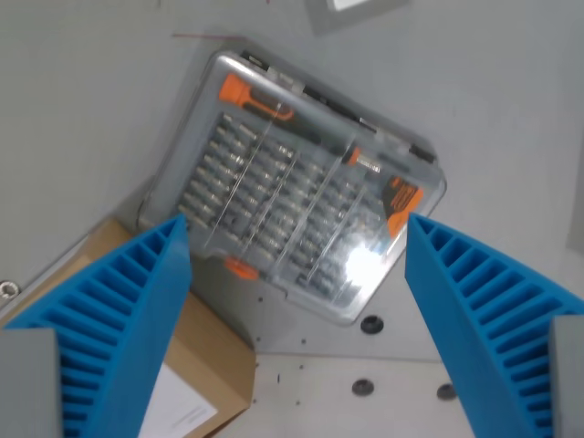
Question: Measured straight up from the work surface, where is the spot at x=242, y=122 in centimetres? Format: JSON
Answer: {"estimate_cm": 1.7}

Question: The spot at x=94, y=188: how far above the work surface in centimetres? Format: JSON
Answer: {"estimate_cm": 0.0}

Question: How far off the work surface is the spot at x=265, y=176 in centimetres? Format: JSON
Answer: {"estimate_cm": 1.8}

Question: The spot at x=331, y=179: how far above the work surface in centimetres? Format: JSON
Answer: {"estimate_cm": 1.9}

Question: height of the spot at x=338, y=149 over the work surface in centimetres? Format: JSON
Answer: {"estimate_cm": 1.8}

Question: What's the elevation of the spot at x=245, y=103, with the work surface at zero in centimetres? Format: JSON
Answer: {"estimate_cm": 1.8}

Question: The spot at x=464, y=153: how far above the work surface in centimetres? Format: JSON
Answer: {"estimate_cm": 0.0}

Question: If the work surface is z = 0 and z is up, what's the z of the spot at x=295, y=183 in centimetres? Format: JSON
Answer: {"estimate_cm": 1.8}

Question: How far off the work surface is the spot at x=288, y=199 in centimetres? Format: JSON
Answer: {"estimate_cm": 1.8}

